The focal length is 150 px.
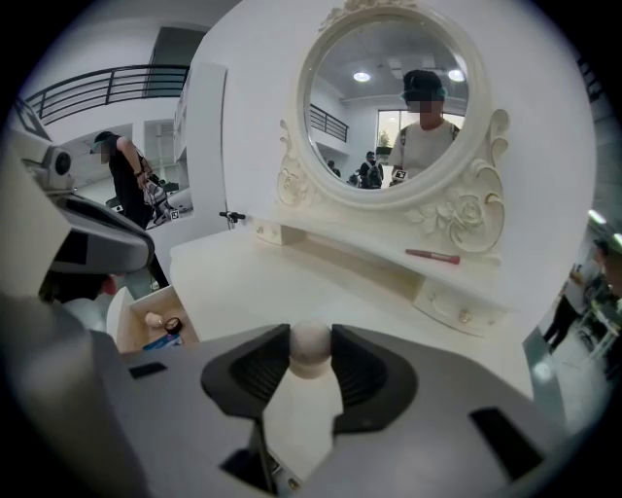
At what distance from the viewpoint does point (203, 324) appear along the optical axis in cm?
19.8

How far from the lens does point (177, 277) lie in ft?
0.96

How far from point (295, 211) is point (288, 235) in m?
0.11

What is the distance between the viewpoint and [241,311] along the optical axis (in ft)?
0.77

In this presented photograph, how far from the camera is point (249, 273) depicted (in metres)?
0.33

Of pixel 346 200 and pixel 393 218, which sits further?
pixel 346 200

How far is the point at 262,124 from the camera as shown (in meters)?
0.51

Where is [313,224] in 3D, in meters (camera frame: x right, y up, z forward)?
(0.003, 0.069, 0.369)

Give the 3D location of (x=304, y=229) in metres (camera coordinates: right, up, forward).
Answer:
(-0.019, 0.055, 0.361)

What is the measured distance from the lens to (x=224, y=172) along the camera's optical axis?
897 mm

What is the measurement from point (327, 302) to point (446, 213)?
308 mm

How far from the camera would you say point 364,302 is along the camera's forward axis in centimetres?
26.3

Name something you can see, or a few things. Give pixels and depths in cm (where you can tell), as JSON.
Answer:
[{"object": "red lipstick", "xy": [432, 256], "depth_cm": 22.8}, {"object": "open drawer", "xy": [125, 326]}, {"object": "beige egg-shaped makeup sponge", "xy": [312, 356], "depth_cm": 9.9}]

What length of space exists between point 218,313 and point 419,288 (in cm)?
37.2

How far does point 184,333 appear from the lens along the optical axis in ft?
0.94

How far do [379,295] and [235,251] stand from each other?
41.2 centimetres

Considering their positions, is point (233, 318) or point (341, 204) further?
point (341, 204)

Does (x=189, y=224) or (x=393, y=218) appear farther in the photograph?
(x=189, y=224)
